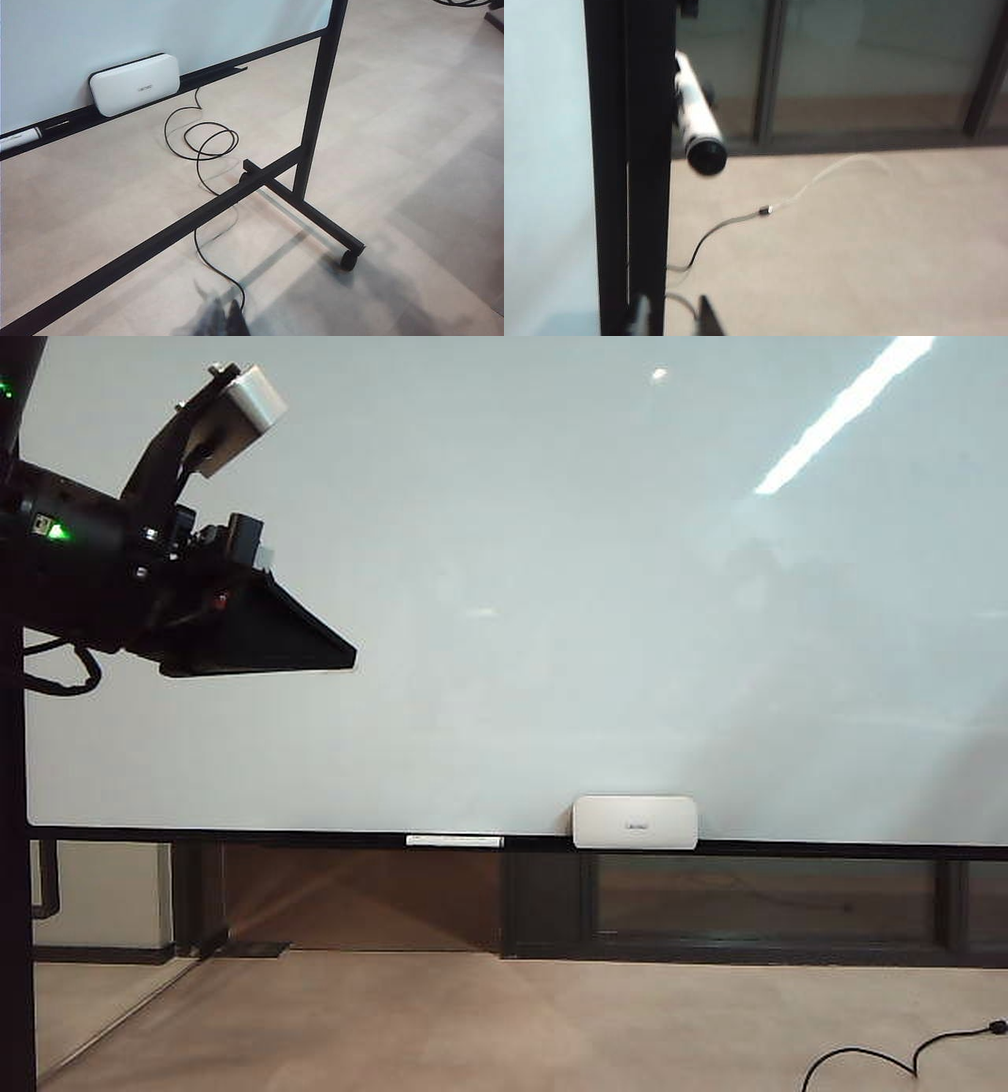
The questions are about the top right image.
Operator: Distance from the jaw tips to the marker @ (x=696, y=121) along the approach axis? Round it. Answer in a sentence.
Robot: The approach depth from the fingertips to the marker @ (x=696, y=121) is about 9 cm.
